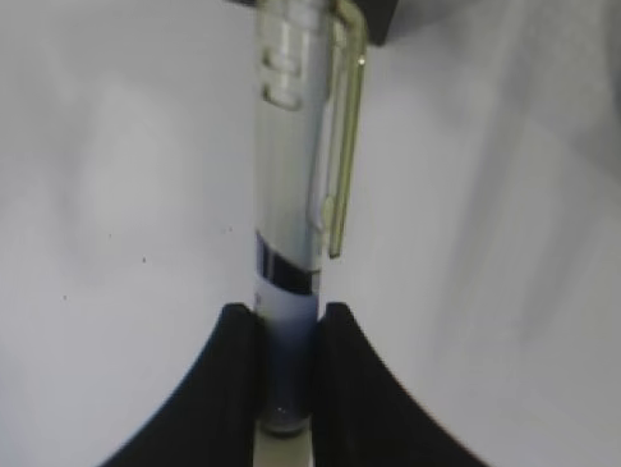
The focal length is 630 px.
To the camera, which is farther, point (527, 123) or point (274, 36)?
point (527, 123)

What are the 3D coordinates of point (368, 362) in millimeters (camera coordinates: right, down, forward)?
(9, 19, 95)

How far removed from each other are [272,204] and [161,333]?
0.186m

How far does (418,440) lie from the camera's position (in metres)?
0.076

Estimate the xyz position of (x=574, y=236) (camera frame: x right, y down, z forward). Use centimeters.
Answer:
(10.7, 0.1, 26.1)

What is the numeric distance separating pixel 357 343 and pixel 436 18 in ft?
0.643

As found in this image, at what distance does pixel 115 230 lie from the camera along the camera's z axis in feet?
0.877

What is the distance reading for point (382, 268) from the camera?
0.264 metres

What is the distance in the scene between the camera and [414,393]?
0.266 m

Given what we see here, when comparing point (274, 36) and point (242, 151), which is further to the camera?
point (242, 151)

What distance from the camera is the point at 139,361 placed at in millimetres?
269

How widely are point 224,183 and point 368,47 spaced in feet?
0.275

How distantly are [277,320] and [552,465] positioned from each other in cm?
20.4

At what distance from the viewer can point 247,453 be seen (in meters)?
0.094

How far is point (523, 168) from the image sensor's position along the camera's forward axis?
0.260 metres

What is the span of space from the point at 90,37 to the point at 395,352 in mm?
186

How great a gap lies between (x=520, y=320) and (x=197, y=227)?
13.9 centimetres

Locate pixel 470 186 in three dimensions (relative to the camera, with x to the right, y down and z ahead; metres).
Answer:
(0.066, -0.020, 0.262)

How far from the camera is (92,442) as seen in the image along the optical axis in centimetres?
27.1

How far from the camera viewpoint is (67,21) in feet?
0.866
